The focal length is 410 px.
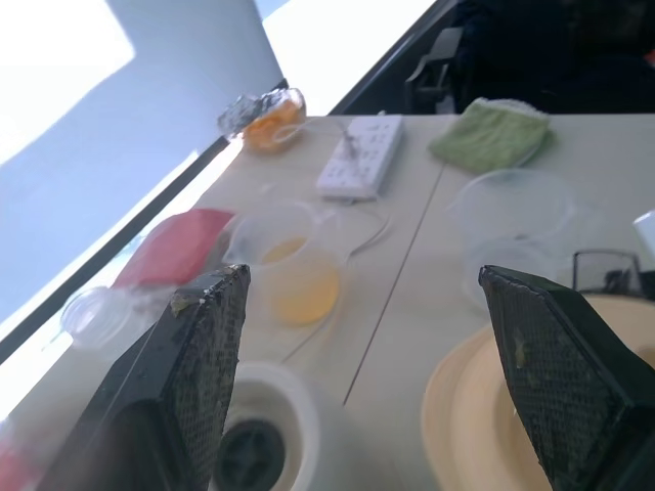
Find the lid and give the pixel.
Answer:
(481, 419)

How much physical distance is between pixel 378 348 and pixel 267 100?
0.54 m

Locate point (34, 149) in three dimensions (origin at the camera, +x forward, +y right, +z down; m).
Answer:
(0.616, -0.451, -0.150)

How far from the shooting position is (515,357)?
8.6 cm

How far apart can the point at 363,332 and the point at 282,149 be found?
41.2 centimetres

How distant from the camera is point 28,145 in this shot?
1.998 ft

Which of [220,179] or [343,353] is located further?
[220,179]

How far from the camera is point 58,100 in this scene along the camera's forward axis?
630mm

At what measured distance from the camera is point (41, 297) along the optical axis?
2.190 feet

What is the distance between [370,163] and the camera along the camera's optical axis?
573 millimetres

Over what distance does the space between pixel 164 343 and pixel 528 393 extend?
0.07m

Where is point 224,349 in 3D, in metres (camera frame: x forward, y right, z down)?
(0.085, -0.022, 0.022)

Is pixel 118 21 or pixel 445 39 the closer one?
pixel 118 21

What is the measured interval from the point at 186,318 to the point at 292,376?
0.606 feet

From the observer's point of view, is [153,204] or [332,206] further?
[153,204]

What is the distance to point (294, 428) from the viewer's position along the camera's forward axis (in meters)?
0.23

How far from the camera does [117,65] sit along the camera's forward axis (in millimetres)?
691

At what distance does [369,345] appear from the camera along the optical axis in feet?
1.33
